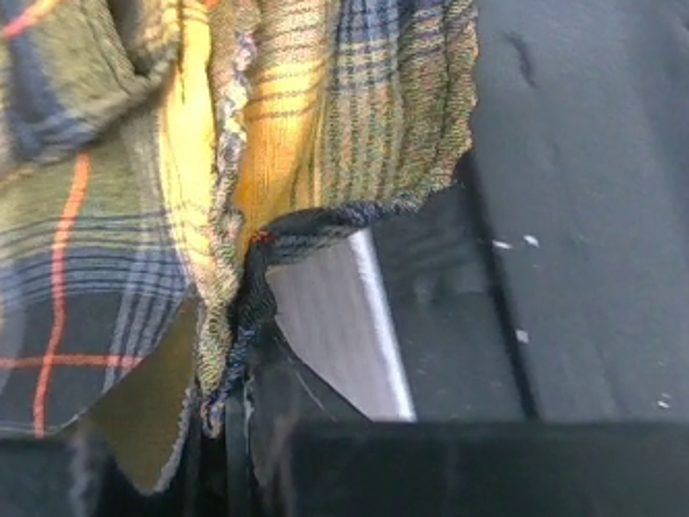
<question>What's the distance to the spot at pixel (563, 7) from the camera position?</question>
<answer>The depth is 18.4 centimeters.</answer>
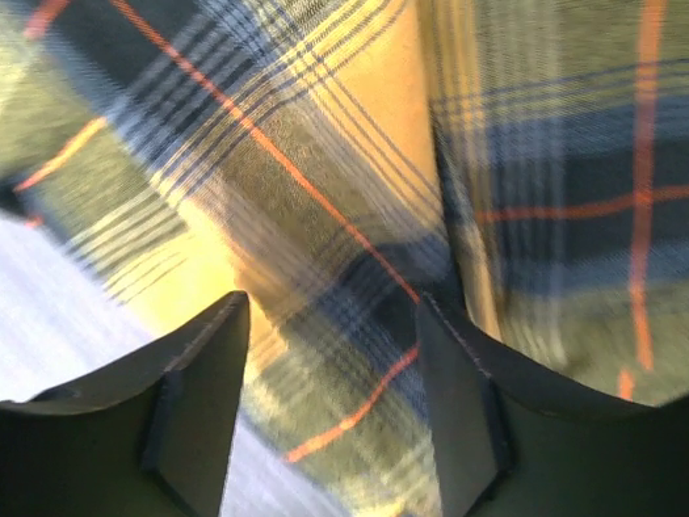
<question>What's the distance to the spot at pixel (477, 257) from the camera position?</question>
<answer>The depth is 13.9 centimeters.</answer>
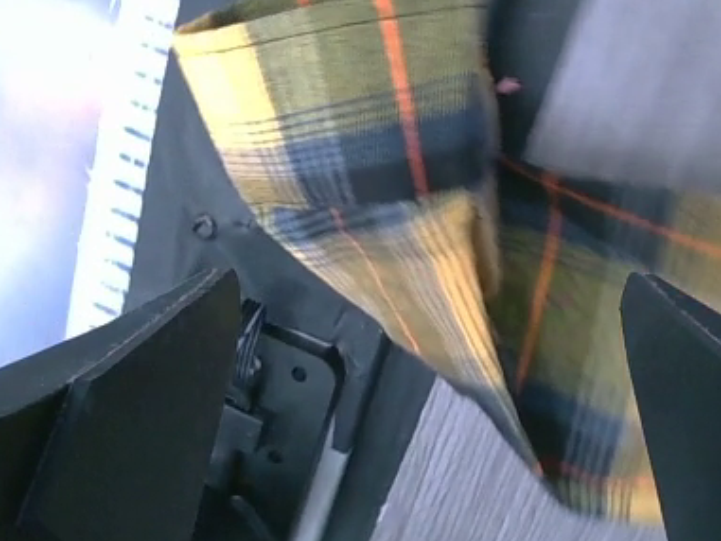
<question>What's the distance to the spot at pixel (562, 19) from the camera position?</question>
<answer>The depth is 21.7 centimeters.</answer>
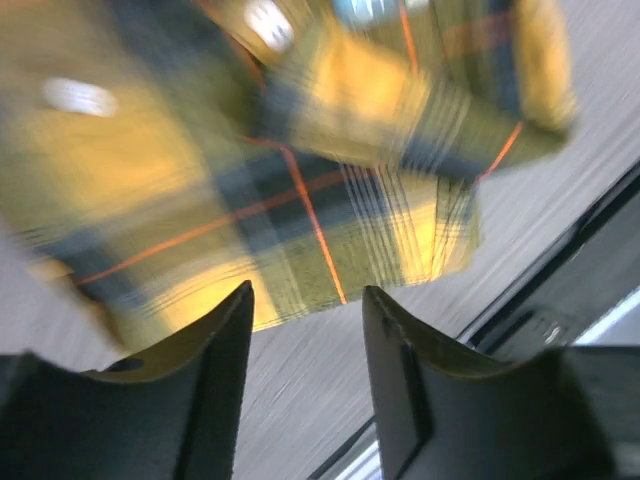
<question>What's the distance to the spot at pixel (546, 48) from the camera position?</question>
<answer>The depth is 17.3 centimeters.</answer>
